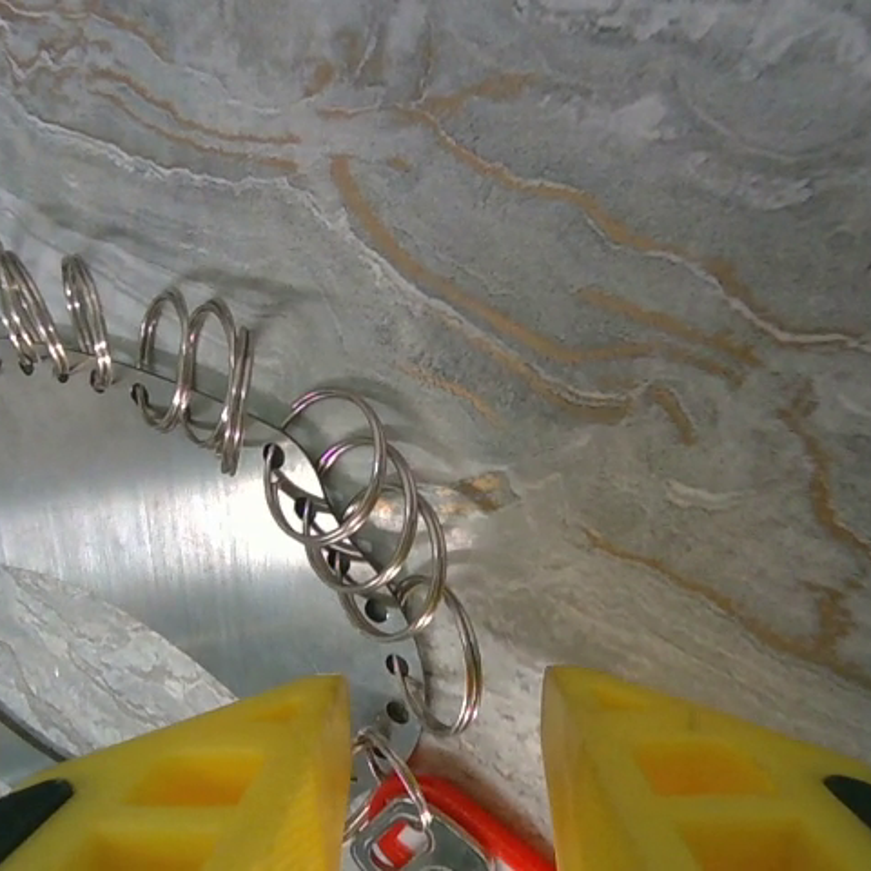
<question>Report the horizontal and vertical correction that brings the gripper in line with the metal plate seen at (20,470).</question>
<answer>Left: 89 mm, up: 2 mm</answer>
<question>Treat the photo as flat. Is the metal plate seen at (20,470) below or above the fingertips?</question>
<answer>Above</answer>
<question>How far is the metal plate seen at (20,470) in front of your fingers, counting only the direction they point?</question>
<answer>62 mm</answer>
